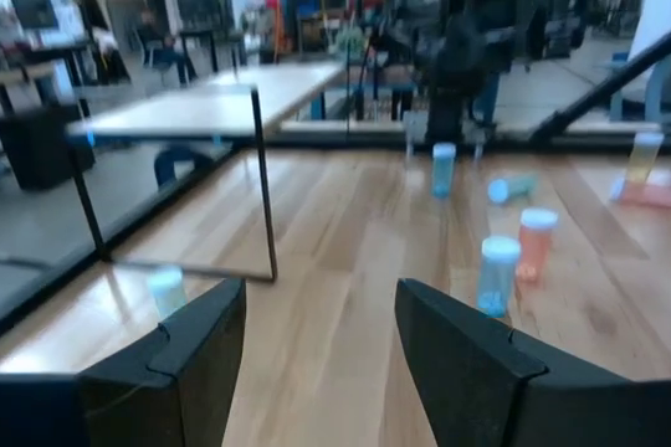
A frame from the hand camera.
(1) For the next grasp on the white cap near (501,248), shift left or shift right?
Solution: right
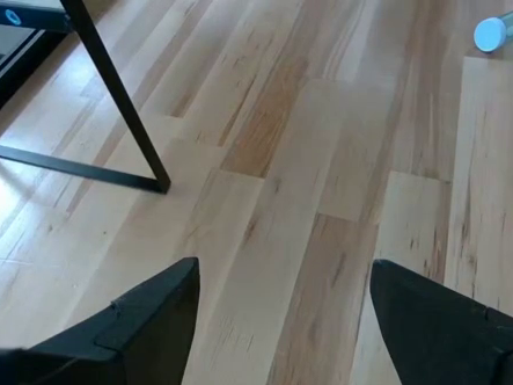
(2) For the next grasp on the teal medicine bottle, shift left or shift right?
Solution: right
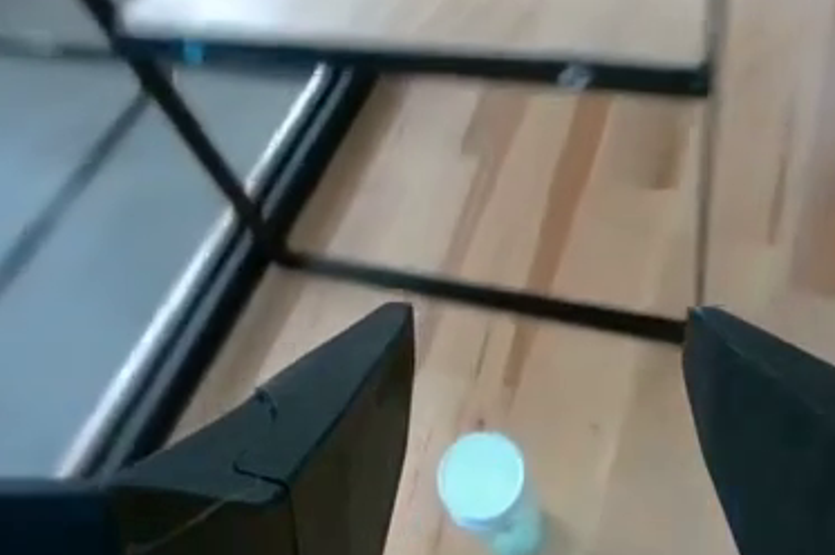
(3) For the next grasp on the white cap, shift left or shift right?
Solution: left
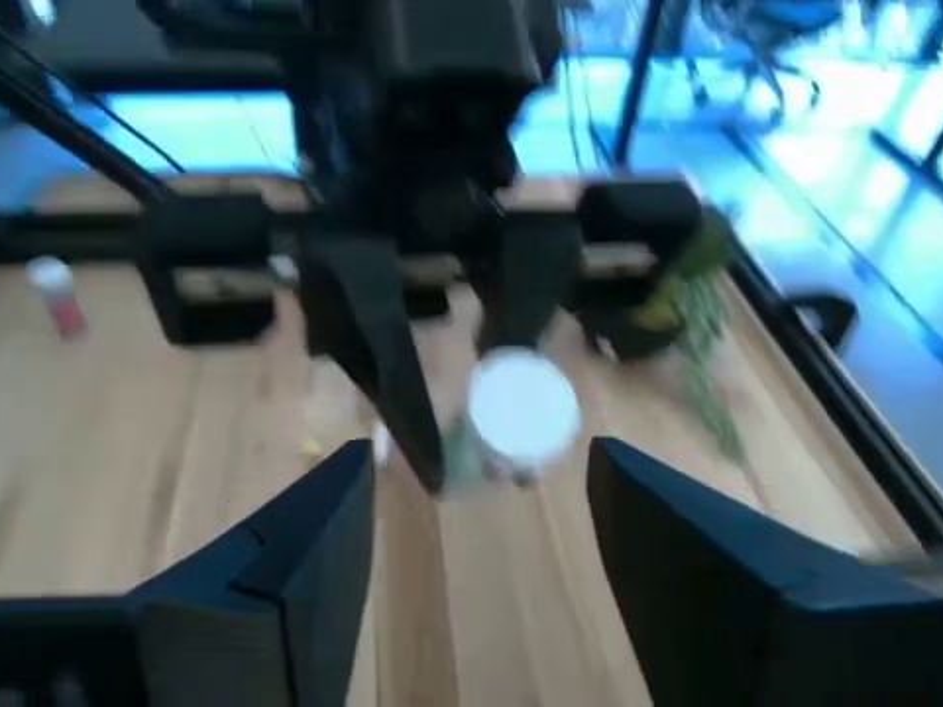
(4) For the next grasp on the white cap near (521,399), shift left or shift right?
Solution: right
